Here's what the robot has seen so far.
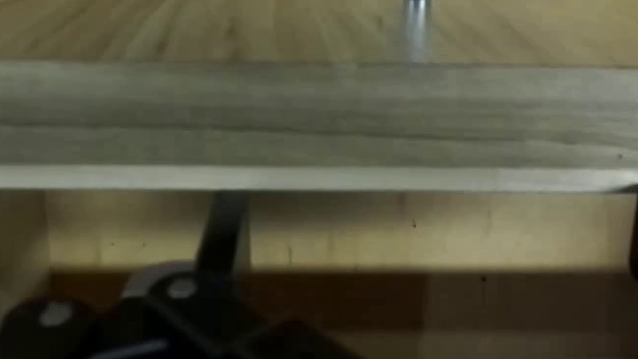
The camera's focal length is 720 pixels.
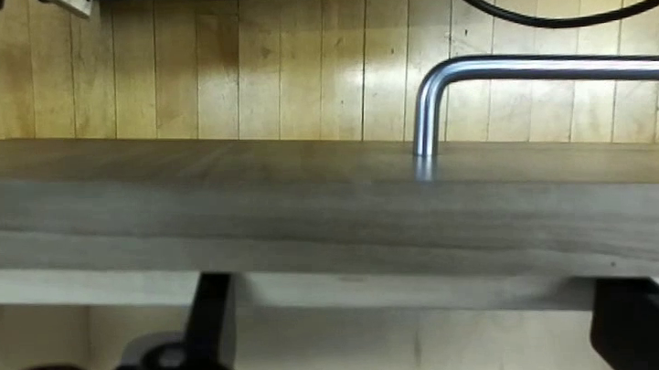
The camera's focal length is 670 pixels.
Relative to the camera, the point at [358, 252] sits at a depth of 14.1 cm.
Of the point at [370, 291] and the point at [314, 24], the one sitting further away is the point at [314, 24].
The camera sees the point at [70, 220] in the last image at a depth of 13.9 cm.
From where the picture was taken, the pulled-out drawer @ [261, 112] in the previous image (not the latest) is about 11.8 cm away.
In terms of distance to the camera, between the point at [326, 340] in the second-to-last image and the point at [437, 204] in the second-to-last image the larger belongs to the point at [437, 204] in the second-to-last image.
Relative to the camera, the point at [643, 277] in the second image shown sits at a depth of 14.7 cm.
